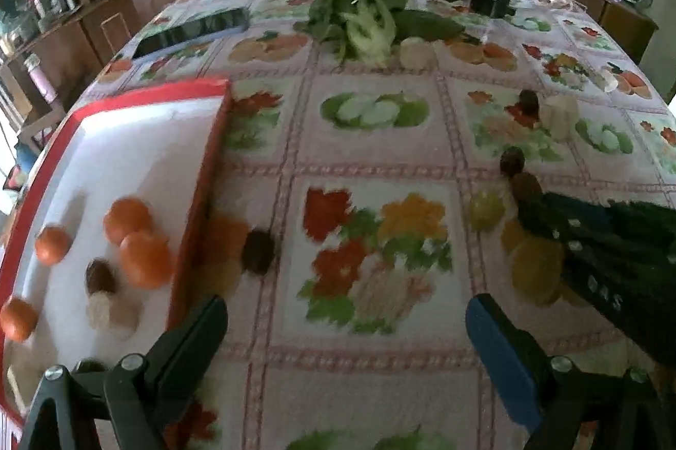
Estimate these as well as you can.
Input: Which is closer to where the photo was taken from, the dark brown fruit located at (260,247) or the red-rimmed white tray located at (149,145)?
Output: the dark brown fruit
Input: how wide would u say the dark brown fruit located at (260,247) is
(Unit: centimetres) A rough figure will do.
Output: 2 centimetres
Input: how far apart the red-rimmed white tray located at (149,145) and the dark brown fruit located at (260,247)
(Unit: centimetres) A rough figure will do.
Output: 16 centimetres
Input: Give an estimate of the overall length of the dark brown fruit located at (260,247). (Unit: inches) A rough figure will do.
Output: 1 inch
